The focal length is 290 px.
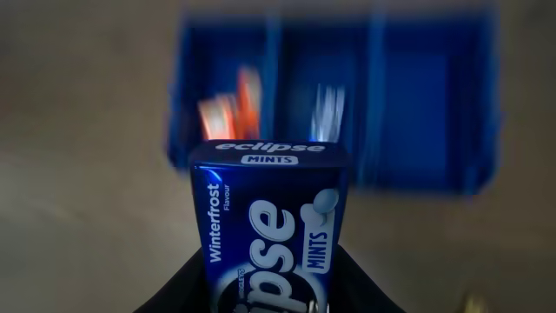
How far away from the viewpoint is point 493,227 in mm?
293

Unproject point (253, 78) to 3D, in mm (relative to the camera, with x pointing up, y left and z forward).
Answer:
(91, 26, 320)

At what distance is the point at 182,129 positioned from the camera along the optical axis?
29.0cm

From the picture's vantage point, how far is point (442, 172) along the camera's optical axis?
0.297 m

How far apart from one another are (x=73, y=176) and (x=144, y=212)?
113 millimetres

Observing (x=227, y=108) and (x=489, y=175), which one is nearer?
(x=489, y=175)

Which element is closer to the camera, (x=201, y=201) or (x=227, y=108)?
(x=201, y=201)

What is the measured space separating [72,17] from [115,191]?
0.263 metres

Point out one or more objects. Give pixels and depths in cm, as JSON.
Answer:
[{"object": "blue tray", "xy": [433, 130], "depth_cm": 31.0}, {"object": "dark blue mint box", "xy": [269, 230], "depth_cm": 6.2}]

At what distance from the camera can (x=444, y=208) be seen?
302mm

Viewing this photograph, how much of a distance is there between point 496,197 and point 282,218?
33.0 centimetres

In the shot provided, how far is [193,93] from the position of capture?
0.309 meters

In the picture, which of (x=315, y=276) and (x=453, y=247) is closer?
(x=315, y=276)

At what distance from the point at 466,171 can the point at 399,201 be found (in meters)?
0.071

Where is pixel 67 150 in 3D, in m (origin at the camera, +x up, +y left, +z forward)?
(0.011, 0.275, 0.372)

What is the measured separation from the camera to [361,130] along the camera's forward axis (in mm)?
286

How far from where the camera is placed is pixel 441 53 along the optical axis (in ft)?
1.051

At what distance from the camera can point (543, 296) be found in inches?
10.95
